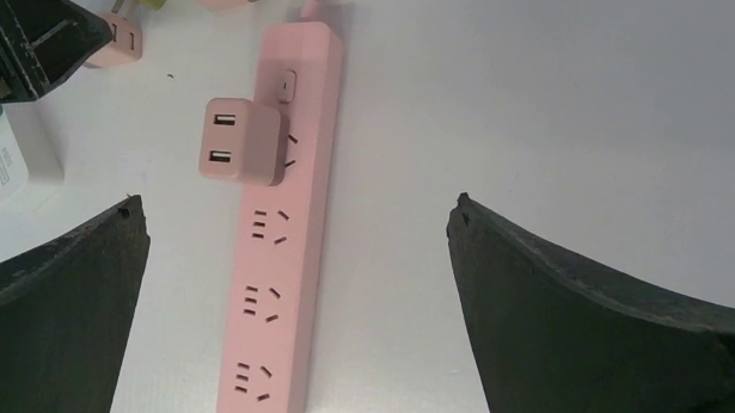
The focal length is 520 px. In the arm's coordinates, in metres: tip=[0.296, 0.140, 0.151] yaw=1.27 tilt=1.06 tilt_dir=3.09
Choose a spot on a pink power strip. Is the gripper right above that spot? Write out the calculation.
Pink power strip: pixel (280, 232)
Spot straight below the gripper: (407, 208)
Error right in the image ~ -0.064 m
Error up in the image ~ -0.014 m
Image right, in the arm's axes = (cos(yaw), sin(yaw)) = (cos(1.27), sin(1.27)) = (0.296, 0.955)
Image up, in the arm's axes = (-sin(yaw), cos(yaw)) = (-0.955, 0.296)
Move = error right * image right + error up * image up = -0.064 * (0.296, 0.955) + (-0.014) * (-0.955, 0.296) = (-0.006, -0.065) m
New position = tip + move = (0.296, 0.140) + (-0.006, -0.065) = (0.290, 0.075) m
Length of the move = sqrt((-0.006)**2 + (-0.065)**2) = 0.065 m
Lined up (within 0.02 m)? 0.065 >= 0.02, so no
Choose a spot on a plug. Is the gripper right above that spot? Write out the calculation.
Plug: pixel (245, 135)
Spot straight below the gripper: (407, 208)
Error right in the image ~ -0.061 m
Error up in the image ~ 0.034 m
Image right, in the arm's axes = (cos(yaw), sin(yaw)) = (cos(1.27), sin(1.27)) = (0.296, 0.955)
Image up, in the arm's axes = (-sin(yaw), cos(yaw)) = (-0.955, 0.296)
Move = error right * image right + error up * image up = -0.061 * (0.296, 0.955) + 0.034 * (-0.955, 0.296) = (-0.051, -0.048) m
New position = tip + move = (0.296, 0.140) + (-0.051, -0.048) = (0.245, 0.092) m
Length of the move = sqrt((-0.051)**2 + (-0.048)**2) = 0.070 m
Lined up (within 0.02 m)? 0.070 >= 0.02, so no
